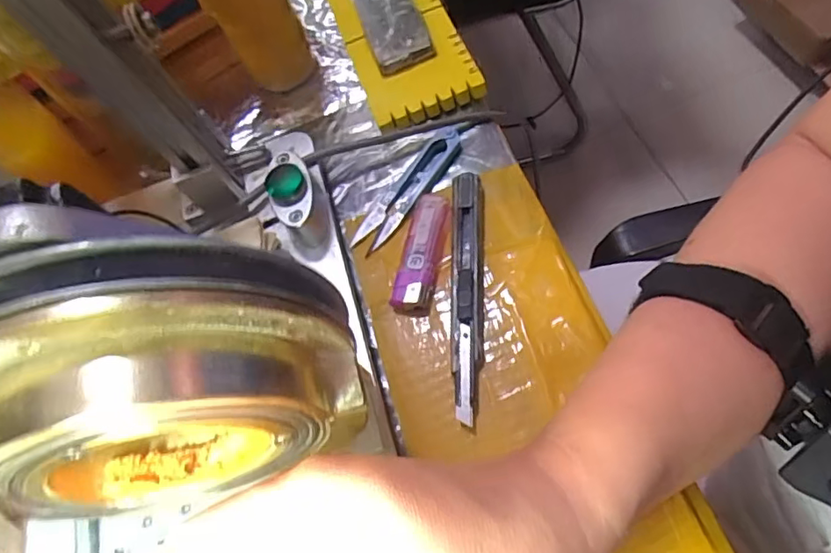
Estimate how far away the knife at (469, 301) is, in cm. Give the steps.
Opposite edges: (467, 173), (466, 428)
Actual size across the view ≈ 15.0 cm
Apparent size = √((467 - 466)² + (428 - 173)²) = 255 px
Focal length ≈ 560 px
Depth = focal length × actual size / apparent size = 560 × 15.0 / 255 = 32.9 cm
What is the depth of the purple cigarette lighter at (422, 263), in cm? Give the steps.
Opposite edges: (435, 194), (407, 315)
Actual size across the view ≈ 7.8 cm
Apparent size = √((435 - 407)² + (315 - 194)²) = 124 px
Depth = focal length × actual size / apparent size = 560 × 7.8 / 124 = 35.2 cm
